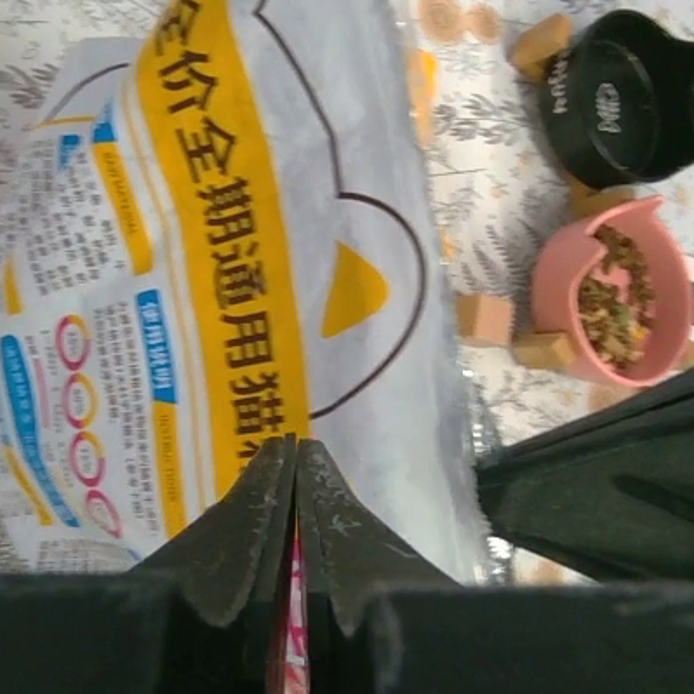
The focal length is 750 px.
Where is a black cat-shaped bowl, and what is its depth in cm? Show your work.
Location: (616, 105)
Opposite edges: (626, 10), (632, 182)
Size in the image = √((632 - 626)² + (182 - 10)²) = 172 px
Physical size ≈ 12.4 cm
Distance from the camera = focal length × physical size / size in the image = 750 × 12.4 / 172 = 54.1 cm
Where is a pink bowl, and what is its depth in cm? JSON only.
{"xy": [574, 253], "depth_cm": 50.9}
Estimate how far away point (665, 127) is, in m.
0.58
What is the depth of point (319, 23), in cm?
17.0
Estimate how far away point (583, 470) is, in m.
0.16
